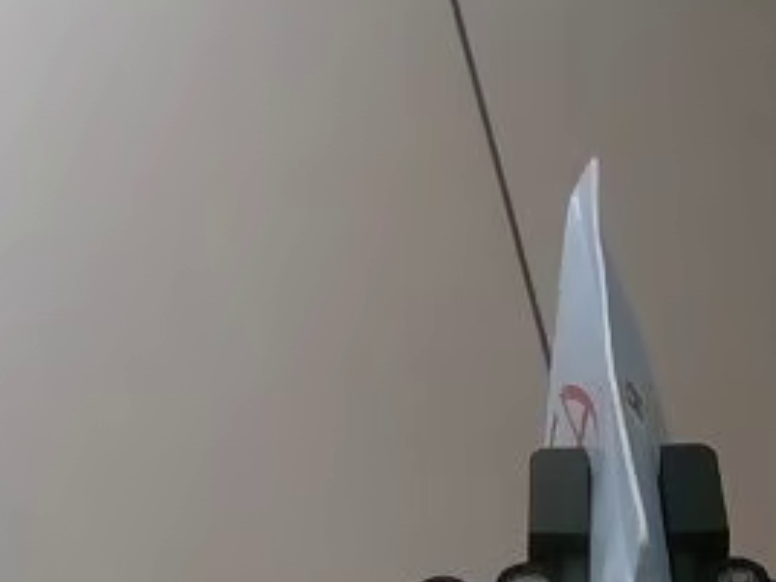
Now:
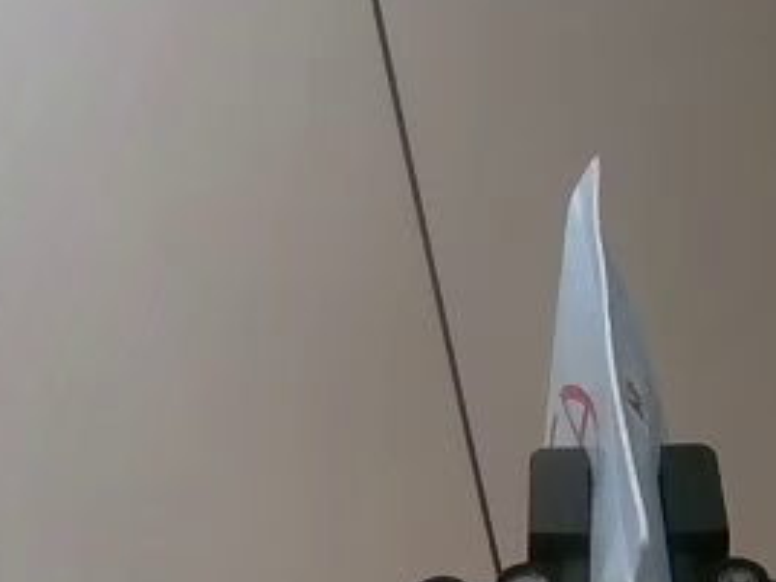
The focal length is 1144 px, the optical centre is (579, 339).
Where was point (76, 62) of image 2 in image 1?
[203, 139]
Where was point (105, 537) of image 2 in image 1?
out of view
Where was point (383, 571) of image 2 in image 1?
out of view
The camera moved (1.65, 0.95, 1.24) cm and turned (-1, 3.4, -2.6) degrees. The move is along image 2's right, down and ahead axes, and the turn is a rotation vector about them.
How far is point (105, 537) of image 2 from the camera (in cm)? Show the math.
In image 1: out of view, so can't triangulate
Depth by eye ≈ 43.0 cm
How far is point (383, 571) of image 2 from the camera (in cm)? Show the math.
In image 1: out of view, so can't triangulate
Depth by eye ≈ 50.8 cm
